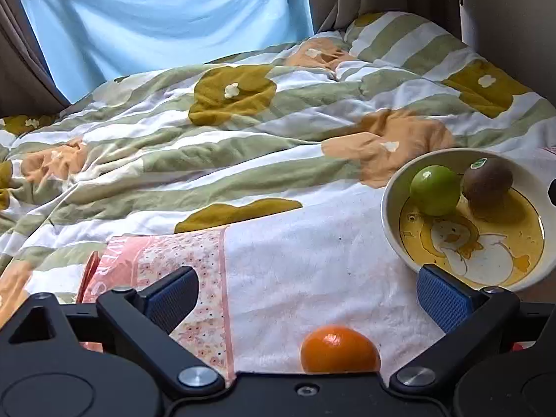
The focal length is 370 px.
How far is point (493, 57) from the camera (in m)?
1.23
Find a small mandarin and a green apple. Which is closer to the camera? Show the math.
Small mandarin: at (331, 349), depth ~ 24.7 cm
Green apple: at (435, 187), depth ~ 36.1 cm
Depths: 24.7 < 36.1
Answer: small mandarin
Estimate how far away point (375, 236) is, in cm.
38.6
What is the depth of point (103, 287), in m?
0.38
